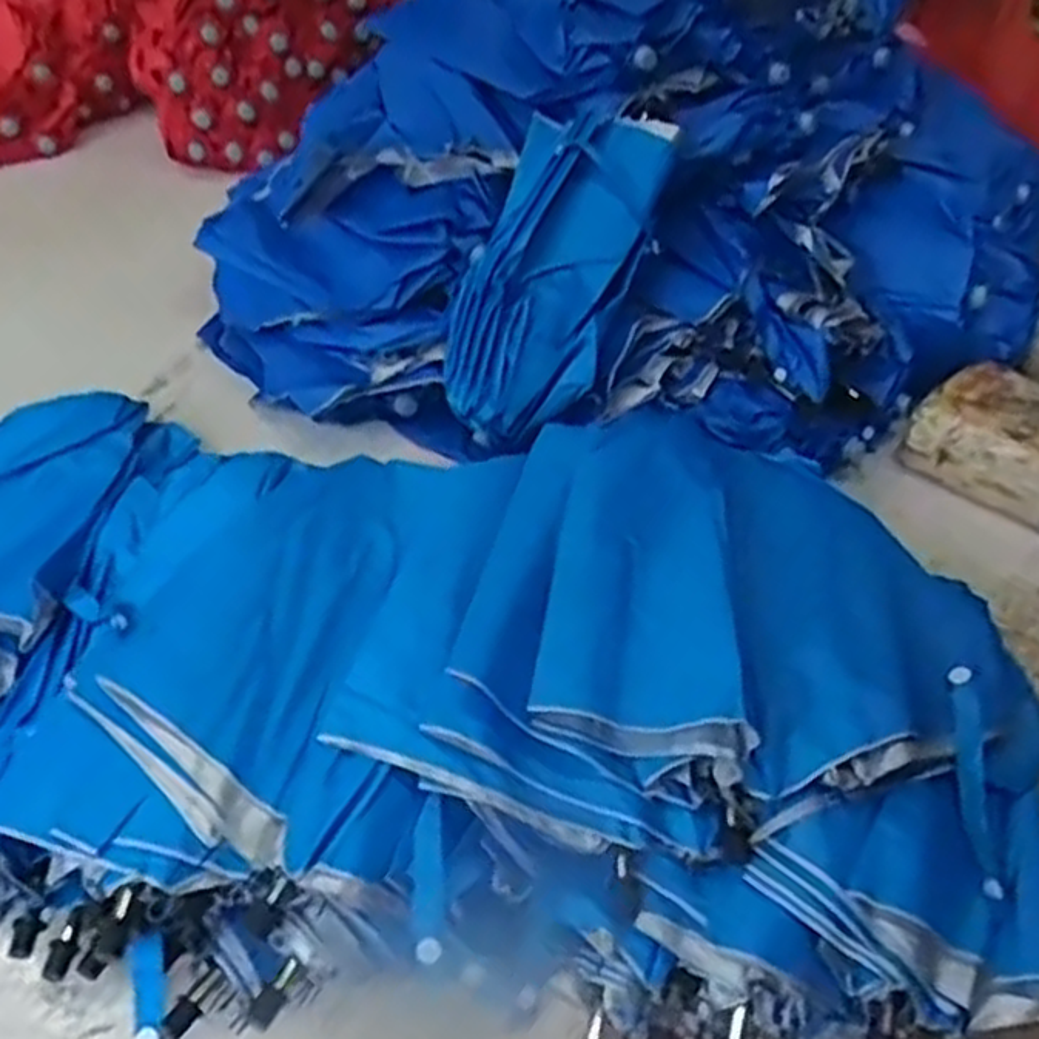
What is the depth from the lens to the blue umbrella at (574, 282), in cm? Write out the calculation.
Edges: (606, 116), (487, 446)
Actual size parallel to the image plane ≈ 28.2 cm
Size in pixels = sqrt((606 - 487)^2 + (446 - 116)^2) = 351 px
Focal length ≈ 980 px
Distance from the camera = focal length * actual size / size in pixels = 980 * 28.2 / 351 = 78.7 cm
